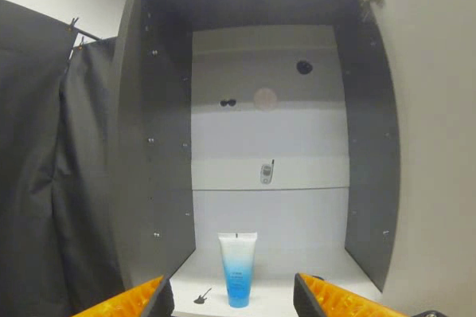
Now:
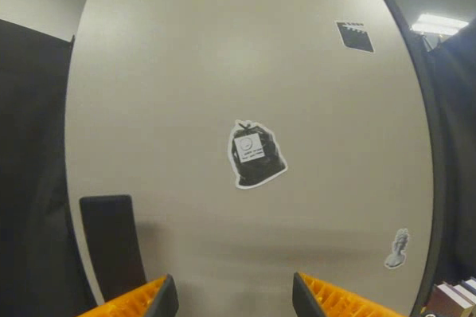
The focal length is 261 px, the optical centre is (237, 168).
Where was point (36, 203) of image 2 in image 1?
[22, 181]
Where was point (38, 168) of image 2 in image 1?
[28, 146]
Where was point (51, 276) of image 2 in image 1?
[32, 256]
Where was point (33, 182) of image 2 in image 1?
[21, 160]
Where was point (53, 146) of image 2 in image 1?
[45, 125]
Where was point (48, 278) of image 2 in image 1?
[29, 258]
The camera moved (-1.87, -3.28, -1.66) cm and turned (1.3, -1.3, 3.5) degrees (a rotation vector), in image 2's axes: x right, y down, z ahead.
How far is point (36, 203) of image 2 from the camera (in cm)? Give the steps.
Same point in image 1: (22, 181)
Lens distortion: too large to triangulate
Depth ≈ 76.7 cm
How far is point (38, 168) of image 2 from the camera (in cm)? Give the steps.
Same point in image 1: (28, 146)
Lens distortion: too large to triangulate
Depth ≈ 81.3 cm
